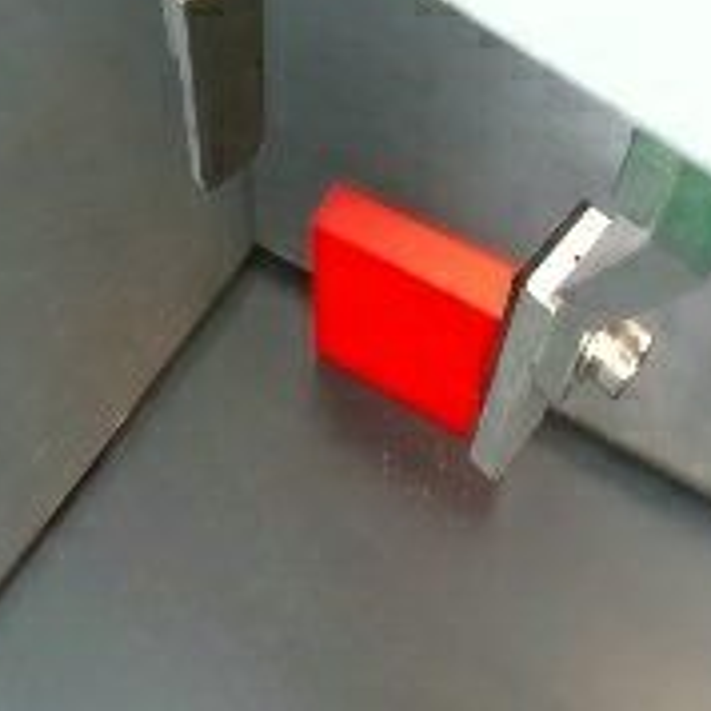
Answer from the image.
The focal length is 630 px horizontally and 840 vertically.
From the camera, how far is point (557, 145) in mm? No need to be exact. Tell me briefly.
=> 291mm.
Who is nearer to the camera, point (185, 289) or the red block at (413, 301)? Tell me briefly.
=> The red block at (413, 301) is closer to the camera.
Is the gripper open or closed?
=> The gripper is open, with its two fingers apart.
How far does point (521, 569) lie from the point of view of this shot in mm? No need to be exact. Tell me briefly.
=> The camera is 261mm from point (521, 569).
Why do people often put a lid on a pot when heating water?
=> A lid keeps the heat in, so the water boils sooner.
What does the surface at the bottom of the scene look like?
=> A smooth, dark grey surface
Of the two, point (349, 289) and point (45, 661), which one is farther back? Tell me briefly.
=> point (349, 289)
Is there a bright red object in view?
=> Yes, there is.
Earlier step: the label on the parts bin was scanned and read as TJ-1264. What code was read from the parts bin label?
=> TJ-1264
